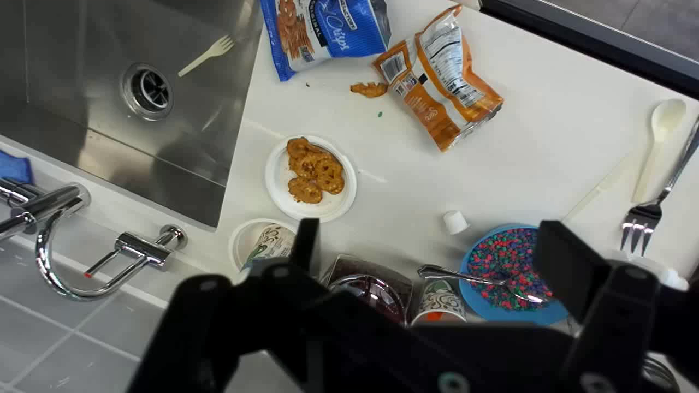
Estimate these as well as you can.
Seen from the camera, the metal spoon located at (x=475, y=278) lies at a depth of 60.8 cm.
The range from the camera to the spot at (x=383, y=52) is 49.8 cm.
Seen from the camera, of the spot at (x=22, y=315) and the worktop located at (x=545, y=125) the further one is the spot at (x=22, y=315).
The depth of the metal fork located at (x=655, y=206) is 55.5 cm.
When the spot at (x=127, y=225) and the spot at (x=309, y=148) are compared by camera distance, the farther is the spot at (x=127, y=225).
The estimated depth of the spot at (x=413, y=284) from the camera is 69.3 cm.
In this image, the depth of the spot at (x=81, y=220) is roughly 81.2 cm.
